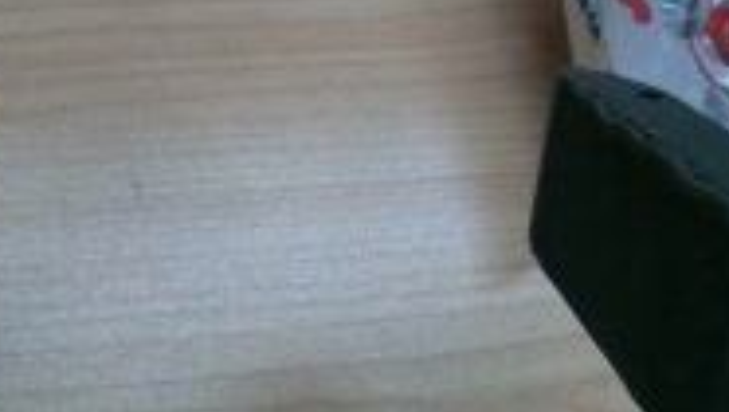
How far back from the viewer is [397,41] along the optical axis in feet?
0.542

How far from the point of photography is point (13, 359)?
0.371ft

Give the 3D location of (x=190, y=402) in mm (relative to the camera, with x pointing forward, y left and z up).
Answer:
(121, 25, -28)

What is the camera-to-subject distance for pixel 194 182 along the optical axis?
135mm

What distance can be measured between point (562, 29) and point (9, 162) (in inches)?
4.57

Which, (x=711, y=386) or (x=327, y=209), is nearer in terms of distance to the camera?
(x=711, y=386)

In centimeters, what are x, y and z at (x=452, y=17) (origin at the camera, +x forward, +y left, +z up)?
(17.4, -1.7, 3.8)

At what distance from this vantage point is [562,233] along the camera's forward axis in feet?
0.354

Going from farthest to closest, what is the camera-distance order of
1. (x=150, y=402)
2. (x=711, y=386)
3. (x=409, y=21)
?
(x=409, y=21), (x=150, y=402), (x=711, y=386)

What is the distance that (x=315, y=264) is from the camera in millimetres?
138

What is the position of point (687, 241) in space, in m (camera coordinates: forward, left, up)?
(0.087, -0.030, -0.003)

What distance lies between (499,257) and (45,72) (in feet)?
0.272

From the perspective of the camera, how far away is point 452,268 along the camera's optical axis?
0.485ft

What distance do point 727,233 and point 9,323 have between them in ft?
0.290

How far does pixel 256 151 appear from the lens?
0.467ft

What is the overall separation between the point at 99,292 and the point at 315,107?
0.169ft

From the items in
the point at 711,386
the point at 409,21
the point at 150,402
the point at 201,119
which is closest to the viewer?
the point at 711,386

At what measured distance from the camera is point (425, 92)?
162 millimetres

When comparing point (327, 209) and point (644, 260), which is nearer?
point (644, 260)

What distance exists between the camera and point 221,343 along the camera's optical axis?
0.414 feet

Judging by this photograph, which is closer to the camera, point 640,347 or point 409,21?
point 640,347

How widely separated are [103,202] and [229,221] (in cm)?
2.0

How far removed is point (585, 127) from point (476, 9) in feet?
0.266
